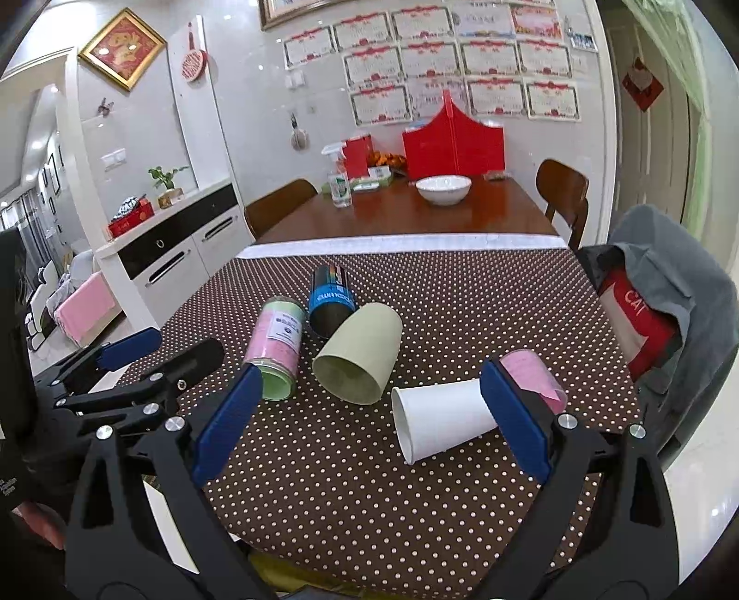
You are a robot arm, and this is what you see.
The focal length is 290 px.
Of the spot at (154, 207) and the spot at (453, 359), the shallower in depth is the spot at (453, 359).
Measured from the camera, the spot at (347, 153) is 115 cm away.
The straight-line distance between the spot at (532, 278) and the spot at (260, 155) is 151 cm.
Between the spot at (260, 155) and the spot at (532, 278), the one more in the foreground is the spot at (532, 278).
